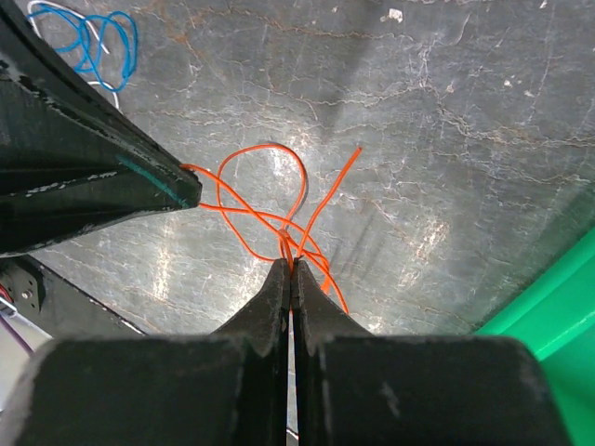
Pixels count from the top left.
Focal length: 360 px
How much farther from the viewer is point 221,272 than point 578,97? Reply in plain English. 0.138 m farther.
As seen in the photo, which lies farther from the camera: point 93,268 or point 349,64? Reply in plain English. Point 93,268 is further away.
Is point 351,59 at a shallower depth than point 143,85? Yep
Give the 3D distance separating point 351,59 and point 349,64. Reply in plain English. I'd say 0.003 m.
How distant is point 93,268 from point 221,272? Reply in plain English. Just about 0.168 m.
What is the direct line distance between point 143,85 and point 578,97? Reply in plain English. 0.259 m
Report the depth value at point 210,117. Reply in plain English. Estimated at 0.246 m.
